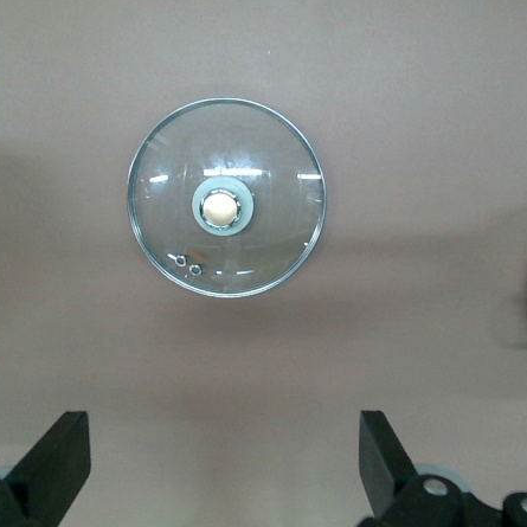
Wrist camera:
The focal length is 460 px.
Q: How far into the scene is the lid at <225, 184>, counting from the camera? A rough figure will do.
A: 0.53 metres
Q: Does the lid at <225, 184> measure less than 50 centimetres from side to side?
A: Yes
